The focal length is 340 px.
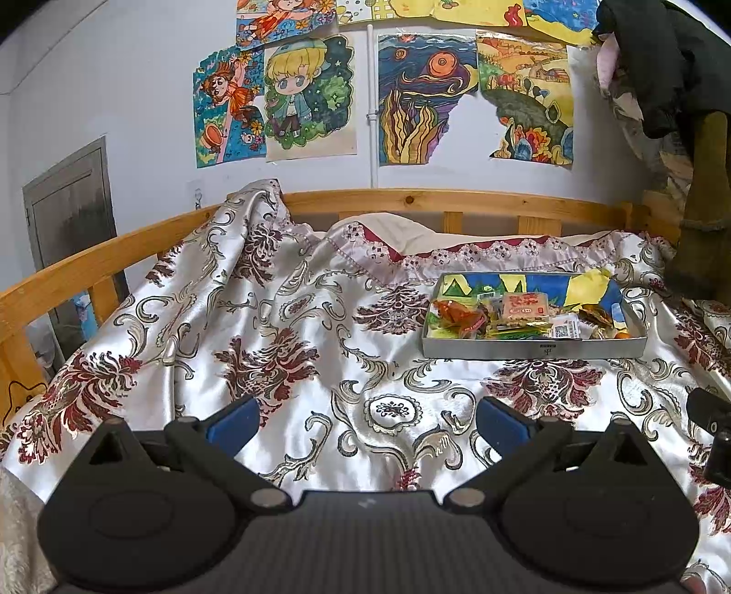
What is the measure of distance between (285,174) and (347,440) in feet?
2.563

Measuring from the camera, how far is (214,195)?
91.5 centimetres

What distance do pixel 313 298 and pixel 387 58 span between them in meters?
0.663

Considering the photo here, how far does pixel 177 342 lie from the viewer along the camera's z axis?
0.316 meters

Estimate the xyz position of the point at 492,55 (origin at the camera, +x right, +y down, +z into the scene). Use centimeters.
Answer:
(32.0, -67.8, 63.7)

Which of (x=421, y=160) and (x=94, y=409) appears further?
(x=421, y=160)

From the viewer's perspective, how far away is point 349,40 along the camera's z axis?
2.215ft

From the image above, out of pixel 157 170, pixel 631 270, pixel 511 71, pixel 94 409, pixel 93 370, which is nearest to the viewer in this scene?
pixel 94 409

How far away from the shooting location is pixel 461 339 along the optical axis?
18.58 inches

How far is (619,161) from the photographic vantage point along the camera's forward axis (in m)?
0.677

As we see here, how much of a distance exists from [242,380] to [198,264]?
217 millimetres

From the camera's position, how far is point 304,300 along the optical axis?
0.578 metres

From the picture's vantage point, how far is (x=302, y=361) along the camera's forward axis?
399mm

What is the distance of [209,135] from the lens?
83.6 centimetres

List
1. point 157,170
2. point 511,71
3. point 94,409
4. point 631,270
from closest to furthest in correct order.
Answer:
1. point 94,409
2. point 631,270
3. point 511,71
4. point 157,170

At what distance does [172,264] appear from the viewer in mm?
499

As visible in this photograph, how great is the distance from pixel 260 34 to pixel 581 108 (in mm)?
917

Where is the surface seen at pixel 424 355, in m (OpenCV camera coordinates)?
(0.083, 0.056, 0.496)

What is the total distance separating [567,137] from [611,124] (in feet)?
0.522

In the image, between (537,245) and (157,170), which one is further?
(157,170)

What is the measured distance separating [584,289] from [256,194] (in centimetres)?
70.2

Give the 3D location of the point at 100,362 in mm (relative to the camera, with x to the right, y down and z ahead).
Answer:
(-300, 50, 289)

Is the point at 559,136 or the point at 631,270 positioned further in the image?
the point at 559,136
